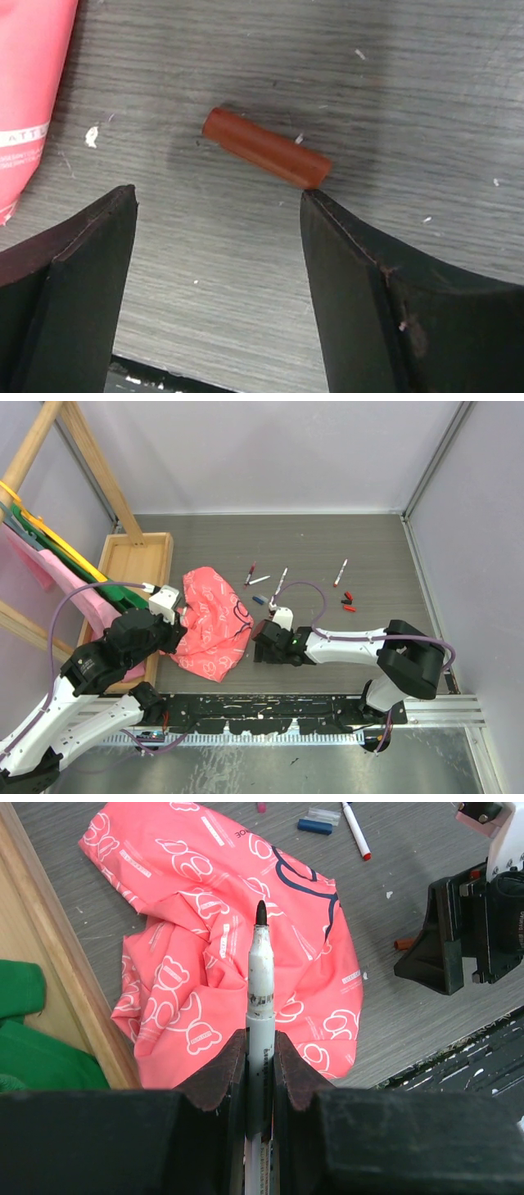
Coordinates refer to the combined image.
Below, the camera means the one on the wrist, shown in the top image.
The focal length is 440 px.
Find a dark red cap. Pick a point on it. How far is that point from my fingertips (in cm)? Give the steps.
Where the fingertips would meet: at (217, 197), depth ≈ 14.9 cm
Dark red cap: at (267, 147), depth ≈ 14.1 cm
Ahead = object depth - fingertip depth = 14.1 - 14.9 = -0.8 cm
Right of the fingertips ≈ 1.6 cm
Down from the fingertips ≈ -1.7 cm
Total distance = √(ahead² + right² + down²) = √((-0.8)² + 1.6² + (-1.7)²) = 2.5 cm
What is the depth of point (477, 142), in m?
0.129
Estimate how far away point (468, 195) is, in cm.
13.6
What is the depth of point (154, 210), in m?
0.174
